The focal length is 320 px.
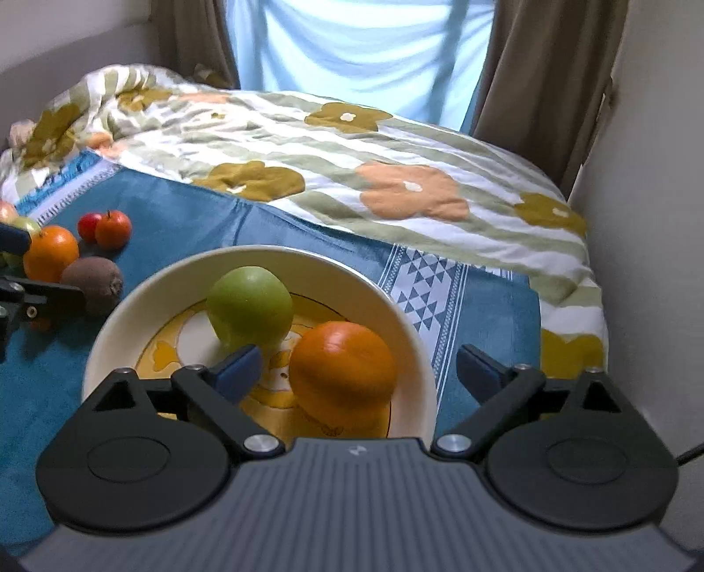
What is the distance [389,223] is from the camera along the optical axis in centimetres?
67.4

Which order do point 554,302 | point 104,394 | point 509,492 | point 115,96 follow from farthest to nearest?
point 115,96 → point 554,302 → point 104,394 → point 509,492

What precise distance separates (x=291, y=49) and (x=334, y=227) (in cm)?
124.1

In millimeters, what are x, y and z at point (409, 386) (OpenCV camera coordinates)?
(30, 65, 176)

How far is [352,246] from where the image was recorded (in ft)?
0.981

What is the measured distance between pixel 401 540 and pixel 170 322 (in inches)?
8.47

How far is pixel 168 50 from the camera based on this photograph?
50.57 inches

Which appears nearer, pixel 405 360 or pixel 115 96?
pixel 405 360

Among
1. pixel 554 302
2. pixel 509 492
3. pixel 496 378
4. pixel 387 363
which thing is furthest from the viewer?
pixel 554 302

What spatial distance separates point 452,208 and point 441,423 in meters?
0.621

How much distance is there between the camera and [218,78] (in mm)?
1411

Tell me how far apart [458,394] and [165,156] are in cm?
96.0

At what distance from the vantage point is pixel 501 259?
0.613 m

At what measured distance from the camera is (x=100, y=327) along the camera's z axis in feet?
0.625

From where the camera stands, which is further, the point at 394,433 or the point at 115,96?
the point at 115,96

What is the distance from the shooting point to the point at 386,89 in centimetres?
135.2

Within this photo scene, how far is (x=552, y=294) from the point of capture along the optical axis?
54.3 cm

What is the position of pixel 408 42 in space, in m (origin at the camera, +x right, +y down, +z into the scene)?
(0.230, -1.008, 1.186)

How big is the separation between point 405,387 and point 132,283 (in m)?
0.228

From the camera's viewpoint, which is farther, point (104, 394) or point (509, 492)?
point (104, 394)

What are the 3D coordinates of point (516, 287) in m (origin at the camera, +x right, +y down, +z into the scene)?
(0.146, 0.016, 0.275)

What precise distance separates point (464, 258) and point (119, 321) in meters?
0.572

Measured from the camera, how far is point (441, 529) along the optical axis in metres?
0.036
